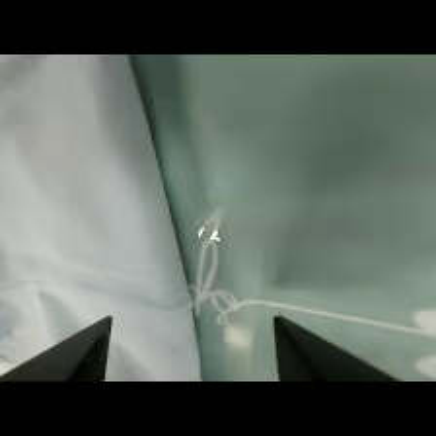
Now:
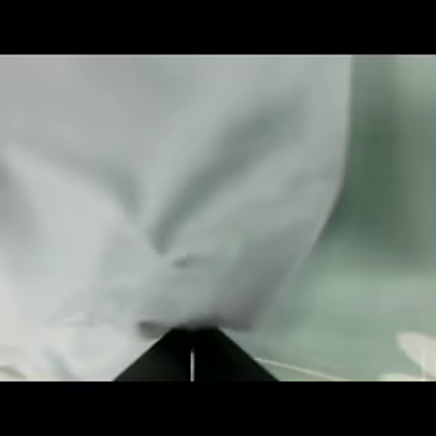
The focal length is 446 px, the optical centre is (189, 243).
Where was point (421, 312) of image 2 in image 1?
out of view
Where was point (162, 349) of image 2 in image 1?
on the gripper
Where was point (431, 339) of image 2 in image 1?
out of view
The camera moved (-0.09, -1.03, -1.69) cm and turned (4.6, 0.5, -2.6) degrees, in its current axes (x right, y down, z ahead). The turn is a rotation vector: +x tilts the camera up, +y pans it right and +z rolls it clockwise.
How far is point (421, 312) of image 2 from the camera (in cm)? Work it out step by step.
Same point in image 1: out of view, so can't triangulate
Depth by eye ≈ 14.5 cm
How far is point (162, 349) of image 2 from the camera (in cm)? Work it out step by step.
Same point in image 1: it moves with the camera, so can't triangulate
Depth by eye ≈ 15.5 cm
